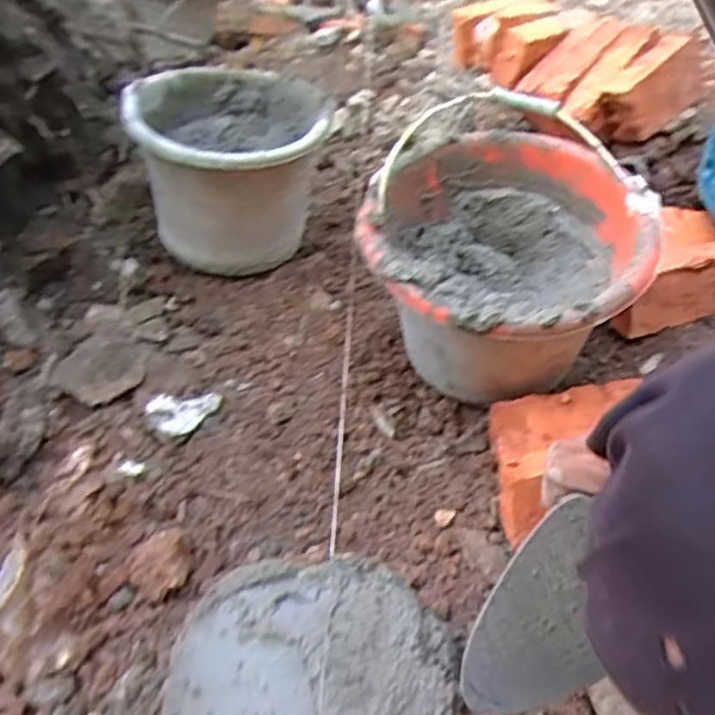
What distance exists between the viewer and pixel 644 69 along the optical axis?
2.773ft

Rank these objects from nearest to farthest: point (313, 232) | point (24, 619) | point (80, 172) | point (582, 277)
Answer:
1. point (24, 619)
2. point (582, 277)
3. point (80, 172)
4. point (313, 232)

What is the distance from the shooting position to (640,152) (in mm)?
873

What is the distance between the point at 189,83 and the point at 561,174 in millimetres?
511

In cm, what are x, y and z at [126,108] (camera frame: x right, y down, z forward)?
(-27.1, -29.1, 80.1)

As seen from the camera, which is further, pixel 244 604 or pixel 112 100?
pixel 112 100

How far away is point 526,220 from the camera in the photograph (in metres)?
0.759

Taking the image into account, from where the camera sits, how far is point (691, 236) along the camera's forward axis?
0.840m

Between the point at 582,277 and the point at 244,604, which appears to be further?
the point at 582,277

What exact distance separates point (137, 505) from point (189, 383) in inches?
6.41

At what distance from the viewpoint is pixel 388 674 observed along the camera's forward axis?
19.19 inches

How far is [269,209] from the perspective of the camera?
0.835 metres

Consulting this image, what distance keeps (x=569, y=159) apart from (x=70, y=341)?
60.1 centimetres

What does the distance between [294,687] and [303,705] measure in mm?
14

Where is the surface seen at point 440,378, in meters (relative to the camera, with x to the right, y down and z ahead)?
(0.090, 0.023, 0.737)

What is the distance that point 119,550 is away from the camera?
62.6cm

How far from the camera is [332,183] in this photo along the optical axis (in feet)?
3.655

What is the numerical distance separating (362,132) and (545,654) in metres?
0.981

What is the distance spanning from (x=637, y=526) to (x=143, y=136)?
0.716 m

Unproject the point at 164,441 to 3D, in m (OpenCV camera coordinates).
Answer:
(-0.193, 0.084, 0.682)

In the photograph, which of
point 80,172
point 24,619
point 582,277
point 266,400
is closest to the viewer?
point 24,619

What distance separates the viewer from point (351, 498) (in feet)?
2.164
